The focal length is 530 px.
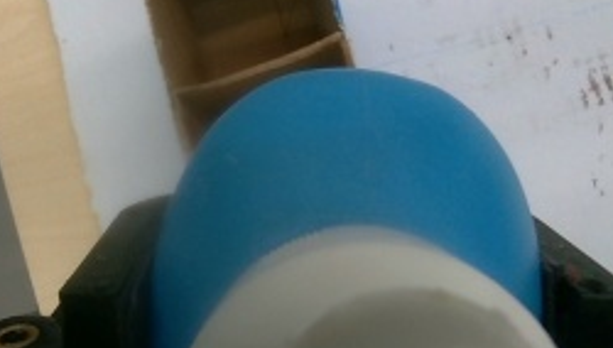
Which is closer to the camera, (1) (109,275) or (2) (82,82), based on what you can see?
(1) (109,275)

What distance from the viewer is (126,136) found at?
18.08 inches

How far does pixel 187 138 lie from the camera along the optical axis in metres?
0.29

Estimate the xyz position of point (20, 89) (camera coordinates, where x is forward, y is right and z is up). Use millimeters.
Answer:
(469, -260, 77)

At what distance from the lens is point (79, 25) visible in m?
0.46

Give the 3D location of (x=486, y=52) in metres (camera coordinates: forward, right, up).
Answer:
(0.450, 0.145, 0.098)

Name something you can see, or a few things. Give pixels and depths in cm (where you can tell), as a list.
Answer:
- bottle [349, 224]
- box [243, 15]: 44.6 cm

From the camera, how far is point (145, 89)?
1.502ft

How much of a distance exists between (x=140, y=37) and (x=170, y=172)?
11.9cm

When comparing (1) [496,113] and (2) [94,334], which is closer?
(2) [94,334]

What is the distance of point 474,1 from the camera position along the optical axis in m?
0.45

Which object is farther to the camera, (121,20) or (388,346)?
(121,20)

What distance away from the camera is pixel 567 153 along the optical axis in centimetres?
45.0

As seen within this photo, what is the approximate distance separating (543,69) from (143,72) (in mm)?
333

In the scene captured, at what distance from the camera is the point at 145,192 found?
459 millimetres

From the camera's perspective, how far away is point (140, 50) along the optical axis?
1.500 feet

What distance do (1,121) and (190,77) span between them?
0.23 meters

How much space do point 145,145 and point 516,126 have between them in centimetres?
31.2
